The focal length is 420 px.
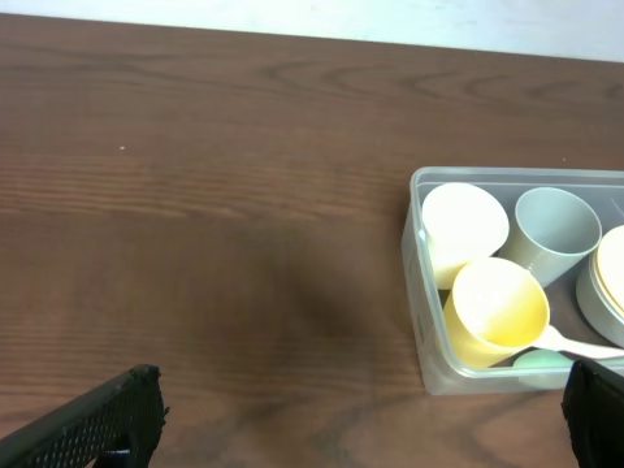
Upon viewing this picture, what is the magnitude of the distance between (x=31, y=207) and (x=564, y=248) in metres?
0.525

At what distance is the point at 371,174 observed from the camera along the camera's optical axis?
1.614 feet

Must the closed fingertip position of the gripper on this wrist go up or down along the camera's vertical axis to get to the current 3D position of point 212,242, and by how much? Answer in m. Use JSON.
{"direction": "up", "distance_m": 0.026}

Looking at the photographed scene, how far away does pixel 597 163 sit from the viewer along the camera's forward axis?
52.4 cm

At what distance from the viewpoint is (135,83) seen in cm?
56.5

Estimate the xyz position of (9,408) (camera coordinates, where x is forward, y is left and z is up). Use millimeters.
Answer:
(341, 227, -132)

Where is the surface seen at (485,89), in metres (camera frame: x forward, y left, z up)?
(0.598, -0.256, 0.214)

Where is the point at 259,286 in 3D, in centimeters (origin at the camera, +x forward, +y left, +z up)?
(40.6, 4.8, -5.0)

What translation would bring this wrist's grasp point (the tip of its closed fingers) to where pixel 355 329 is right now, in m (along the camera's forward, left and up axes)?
(0.290, -0.032, -0.054)

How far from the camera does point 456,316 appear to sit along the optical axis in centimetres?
29.7

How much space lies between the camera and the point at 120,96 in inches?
21.60

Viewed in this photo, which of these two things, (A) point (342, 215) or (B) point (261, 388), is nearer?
(B) point (261, 388)

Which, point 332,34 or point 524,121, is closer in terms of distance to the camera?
point 524,121

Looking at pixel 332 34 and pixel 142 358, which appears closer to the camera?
pixel 142 358

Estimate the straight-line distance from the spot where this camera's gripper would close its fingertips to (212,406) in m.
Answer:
0.284

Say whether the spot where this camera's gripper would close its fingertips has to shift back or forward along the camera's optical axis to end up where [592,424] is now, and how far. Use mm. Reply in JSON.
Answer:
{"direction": "back", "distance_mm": 20}

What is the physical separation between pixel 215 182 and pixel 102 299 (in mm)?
162

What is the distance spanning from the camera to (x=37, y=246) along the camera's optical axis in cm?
42.3

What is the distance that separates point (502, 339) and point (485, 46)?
51.4 centimetres

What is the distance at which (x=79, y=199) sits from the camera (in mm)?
456

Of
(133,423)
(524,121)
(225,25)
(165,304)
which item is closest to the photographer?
(133,423)

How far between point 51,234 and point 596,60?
0.815 metres

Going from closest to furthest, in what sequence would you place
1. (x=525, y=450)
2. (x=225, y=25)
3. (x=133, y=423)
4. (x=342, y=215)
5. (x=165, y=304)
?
(x=133, y=423), (x=525, y=450), (x=165, y=304), (x=342, y=215), (x=225, y=25)

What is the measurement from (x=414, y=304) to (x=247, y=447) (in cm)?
17.8

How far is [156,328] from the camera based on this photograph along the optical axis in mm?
380

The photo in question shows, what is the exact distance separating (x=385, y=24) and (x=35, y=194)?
500mm

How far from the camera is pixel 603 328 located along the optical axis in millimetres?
366
